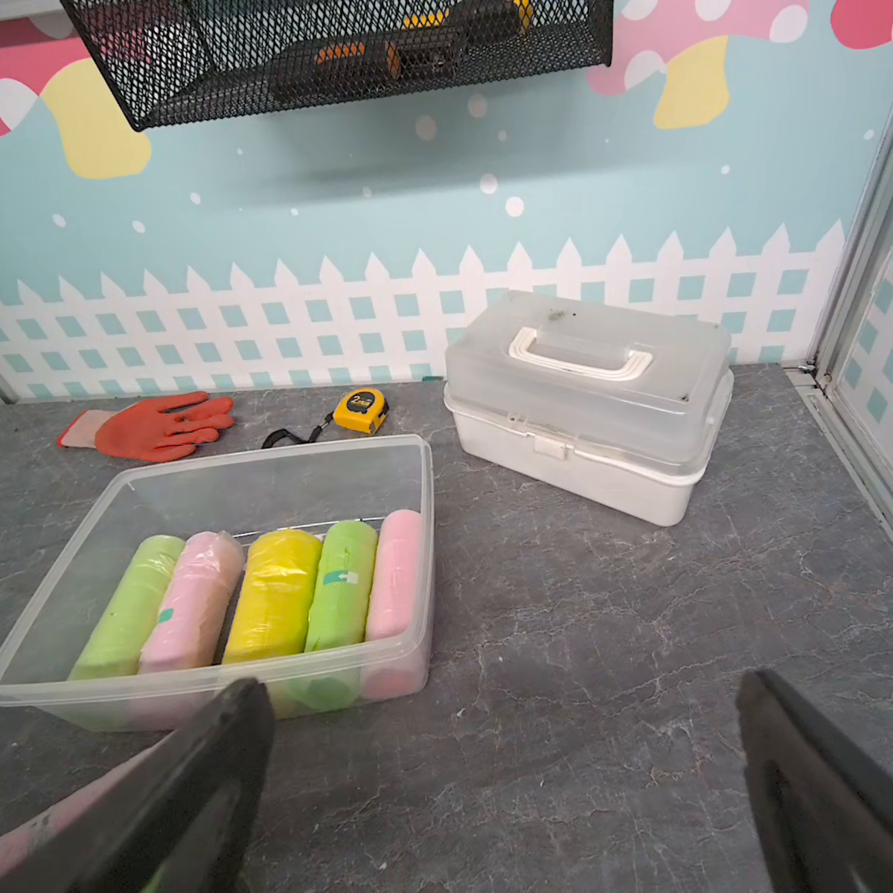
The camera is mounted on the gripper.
Question: If you covered the half of the photo that does show the yellow roll at [274, 603], which half would stay visible, right or left?
Options: right | left
Answer: right

Question: Of the light green roll at [131, 615] and the yellow roll at [274, 603], how many sit further left in the photo than the yellow roll at [274, 603]: none or one?
Options: none | one
Answer: one

